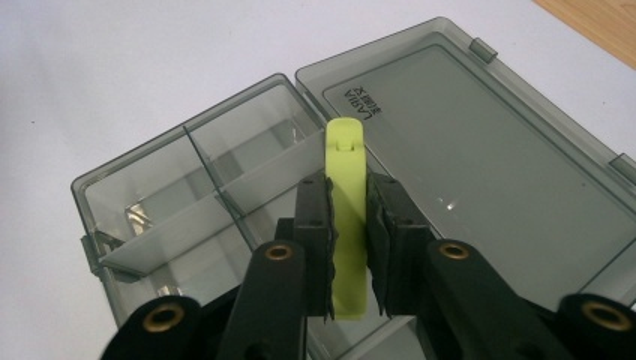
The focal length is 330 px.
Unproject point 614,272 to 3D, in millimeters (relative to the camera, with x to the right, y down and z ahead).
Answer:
(154, 47, 168)

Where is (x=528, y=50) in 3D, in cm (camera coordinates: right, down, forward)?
(15.9, -9.8, 24.2)

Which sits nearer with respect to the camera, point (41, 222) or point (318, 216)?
point (318, 216)

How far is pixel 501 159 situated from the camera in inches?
7.88

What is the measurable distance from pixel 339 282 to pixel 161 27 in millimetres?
279

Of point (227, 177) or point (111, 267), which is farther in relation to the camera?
point (227, 177)

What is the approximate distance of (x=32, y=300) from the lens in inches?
7.27

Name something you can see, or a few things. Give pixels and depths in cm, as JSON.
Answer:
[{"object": "lid", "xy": [479, 158], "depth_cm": 20.2}]

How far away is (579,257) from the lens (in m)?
0.172

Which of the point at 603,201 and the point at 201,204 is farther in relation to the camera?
the point at 603,201

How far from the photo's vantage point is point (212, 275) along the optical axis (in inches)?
7.31

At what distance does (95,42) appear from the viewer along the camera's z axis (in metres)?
0.270

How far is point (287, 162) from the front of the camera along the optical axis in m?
0.176

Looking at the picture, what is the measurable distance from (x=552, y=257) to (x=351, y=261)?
0.471ft

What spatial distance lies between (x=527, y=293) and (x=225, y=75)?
0.784 feet

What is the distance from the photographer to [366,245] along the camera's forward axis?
3.64 inches

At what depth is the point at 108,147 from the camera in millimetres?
226
